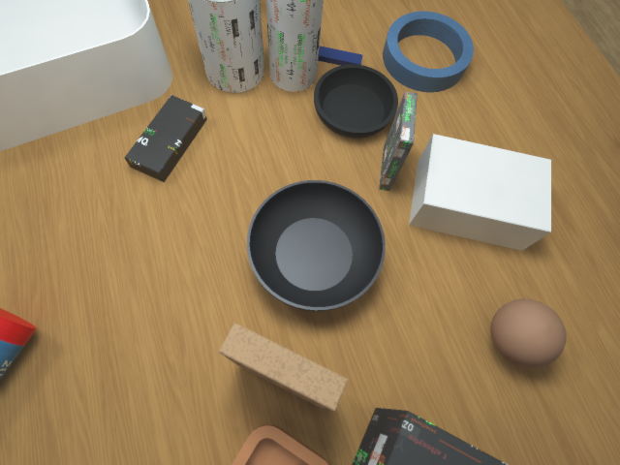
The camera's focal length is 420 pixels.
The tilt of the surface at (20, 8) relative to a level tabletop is 0 degrees.
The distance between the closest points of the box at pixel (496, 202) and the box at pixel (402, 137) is 2.4 cm.
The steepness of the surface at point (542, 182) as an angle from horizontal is 0 degrees.
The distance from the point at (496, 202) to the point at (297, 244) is 18.4 cm.
